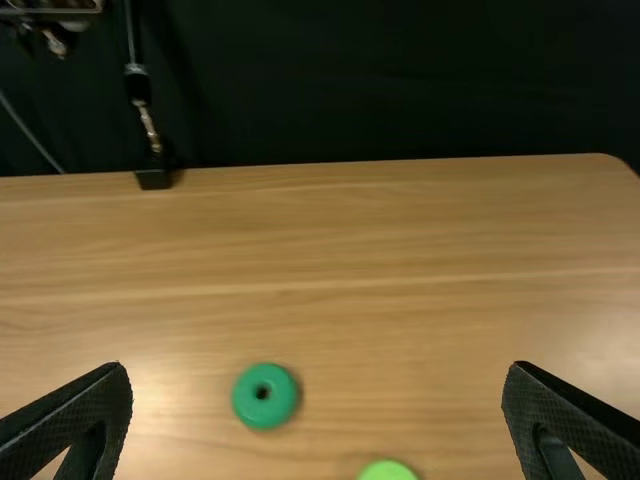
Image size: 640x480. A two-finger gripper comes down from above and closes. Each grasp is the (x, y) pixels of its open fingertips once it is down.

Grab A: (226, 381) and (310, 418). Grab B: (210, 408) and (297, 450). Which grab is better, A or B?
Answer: A

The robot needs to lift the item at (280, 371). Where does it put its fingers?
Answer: [[223, 416], [306, 382]]

